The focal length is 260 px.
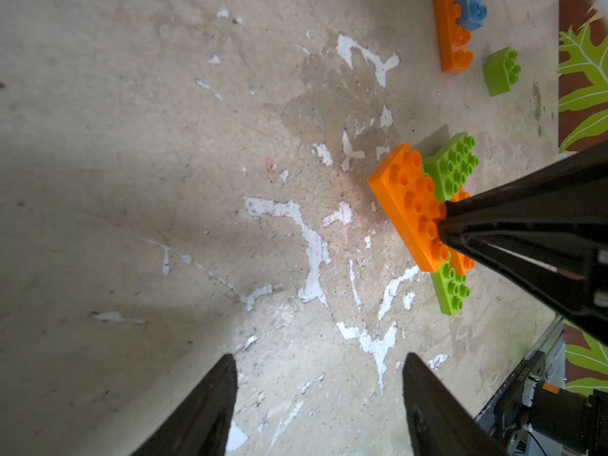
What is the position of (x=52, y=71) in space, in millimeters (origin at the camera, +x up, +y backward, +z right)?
(45, -84, -77)

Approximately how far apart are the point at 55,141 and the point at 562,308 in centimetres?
20.0

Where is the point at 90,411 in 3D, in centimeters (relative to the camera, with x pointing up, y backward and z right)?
(-5.8, -9.2, -7.1)

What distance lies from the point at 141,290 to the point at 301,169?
86mm

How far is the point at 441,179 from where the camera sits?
179 mm

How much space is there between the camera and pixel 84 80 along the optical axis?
88 mm

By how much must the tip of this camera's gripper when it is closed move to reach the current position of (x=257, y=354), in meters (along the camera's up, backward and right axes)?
(-0.007, -0.030, -0.029)

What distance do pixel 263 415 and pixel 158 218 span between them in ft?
0.329

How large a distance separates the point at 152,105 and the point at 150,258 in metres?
0.053

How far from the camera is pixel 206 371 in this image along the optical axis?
113 mm

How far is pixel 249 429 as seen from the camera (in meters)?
0.124

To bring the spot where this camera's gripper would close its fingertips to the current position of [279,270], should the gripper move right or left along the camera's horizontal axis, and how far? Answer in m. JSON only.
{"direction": "left", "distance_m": 0.019}

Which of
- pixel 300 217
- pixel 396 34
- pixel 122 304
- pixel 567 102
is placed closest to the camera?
pixel 122 304

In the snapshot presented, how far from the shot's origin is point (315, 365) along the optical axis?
0.145 meters

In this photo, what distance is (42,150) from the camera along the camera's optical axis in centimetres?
8.4

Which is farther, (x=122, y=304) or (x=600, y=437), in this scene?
(x=600, y=437)

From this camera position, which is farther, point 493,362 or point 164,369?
point 493,362

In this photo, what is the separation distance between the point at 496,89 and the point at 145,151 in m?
0.339

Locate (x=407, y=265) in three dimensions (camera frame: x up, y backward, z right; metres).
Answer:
(-0.027, -0.192, 0.080)

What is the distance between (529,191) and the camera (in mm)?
108

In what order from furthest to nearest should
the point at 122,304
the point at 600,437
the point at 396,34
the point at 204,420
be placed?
1. the point at 600,437
2. the point at 396,34
3. the point at 122,304
4. the point at 204,420

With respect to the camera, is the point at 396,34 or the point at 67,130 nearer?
the point at 67,130

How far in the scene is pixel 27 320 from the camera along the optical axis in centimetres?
8.3

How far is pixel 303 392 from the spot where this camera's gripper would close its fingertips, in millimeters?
58

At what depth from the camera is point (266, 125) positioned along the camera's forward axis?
0.407ft

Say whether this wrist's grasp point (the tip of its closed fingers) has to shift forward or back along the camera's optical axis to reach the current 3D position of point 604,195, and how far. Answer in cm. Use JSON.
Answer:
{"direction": "back", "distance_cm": 1.9}

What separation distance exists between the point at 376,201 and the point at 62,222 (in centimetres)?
15.1
